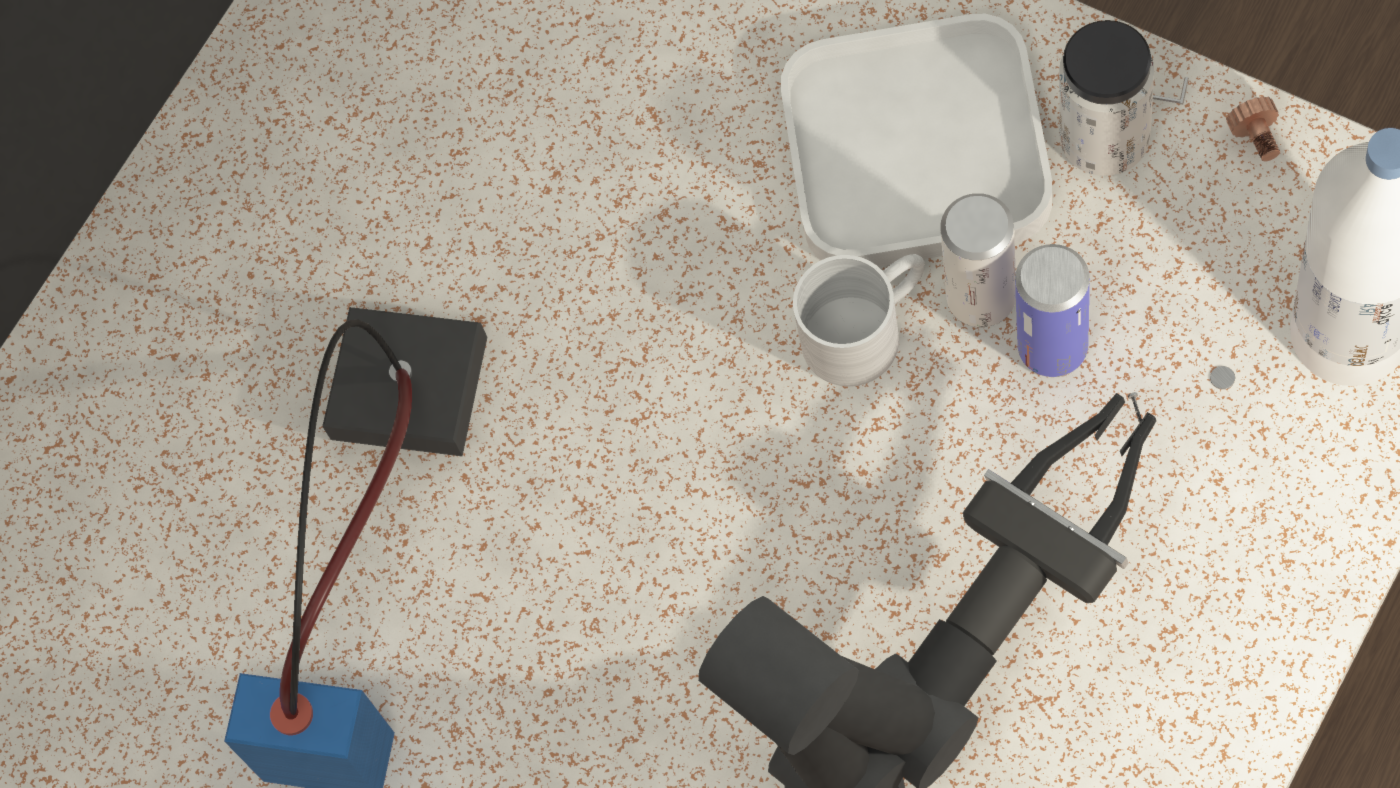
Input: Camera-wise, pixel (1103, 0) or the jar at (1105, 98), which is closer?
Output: The jar at (1105, 98)
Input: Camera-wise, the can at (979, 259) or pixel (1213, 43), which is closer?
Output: The can at (979, 259)
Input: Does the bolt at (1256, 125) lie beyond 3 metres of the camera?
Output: No
